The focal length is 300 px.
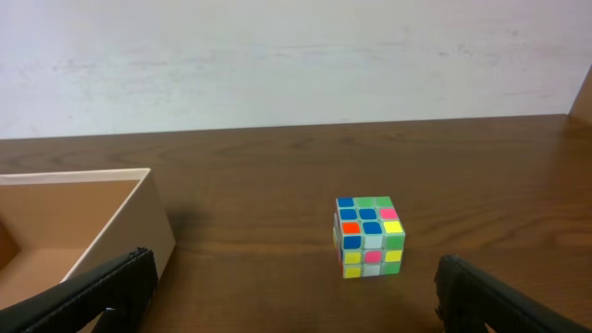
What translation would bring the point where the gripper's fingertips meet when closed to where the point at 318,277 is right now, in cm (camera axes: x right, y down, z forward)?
(2.5, 7.6, 20.1)

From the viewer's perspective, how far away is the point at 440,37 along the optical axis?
0.534 metres

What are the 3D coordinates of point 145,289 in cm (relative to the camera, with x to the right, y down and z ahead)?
(-4.6, 3.8, 9.2)

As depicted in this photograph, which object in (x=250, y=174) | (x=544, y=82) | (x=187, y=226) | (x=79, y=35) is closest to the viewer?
(x=187, y=226)

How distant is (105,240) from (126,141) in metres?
0.435

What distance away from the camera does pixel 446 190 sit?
40.7 cm

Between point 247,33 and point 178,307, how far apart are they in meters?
0.437

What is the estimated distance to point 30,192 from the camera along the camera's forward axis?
11.58 inches

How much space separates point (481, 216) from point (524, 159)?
186 millimetres

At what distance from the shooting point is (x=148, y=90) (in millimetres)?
569

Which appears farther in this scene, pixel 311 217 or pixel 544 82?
pixel 544 82

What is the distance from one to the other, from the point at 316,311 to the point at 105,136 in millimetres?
583

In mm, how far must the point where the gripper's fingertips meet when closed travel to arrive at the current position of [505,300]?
56

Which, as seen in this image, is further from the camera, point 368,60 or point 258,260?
point 368,60

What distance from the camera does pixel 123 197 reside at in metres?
0.302

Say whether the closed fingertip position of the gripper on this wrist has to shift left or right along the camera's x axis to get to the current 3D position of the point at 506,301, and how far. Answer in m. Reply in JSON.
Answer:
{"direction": "right", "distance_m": 0.047}

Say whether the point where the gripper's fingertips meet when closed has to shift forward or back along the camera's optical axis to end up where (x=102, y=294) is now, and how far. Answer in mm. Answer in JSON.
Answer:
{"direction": "back", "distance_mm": 22}

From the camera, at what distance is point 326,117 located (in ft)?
2.006

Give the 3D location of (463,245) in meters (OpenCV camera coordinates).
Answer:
(0.184, 0.087, 0.321)

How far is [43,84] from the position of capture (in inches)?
22.21

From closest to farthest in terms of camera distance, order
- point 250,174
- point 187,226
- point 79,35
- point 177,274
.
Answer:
point 177,274 → point 187,226 → point 250,174 → point 79,35

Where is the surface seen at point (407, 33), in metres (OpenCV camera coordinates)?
(0.202, -0.233, 0.529)

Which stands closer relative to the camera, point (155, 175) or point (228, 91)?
point (155, 175)

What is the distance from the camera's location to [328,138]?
56.7 centimetres

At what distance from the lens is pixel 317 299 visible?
27.6 cm

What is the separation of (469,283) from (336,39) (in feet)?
1.713
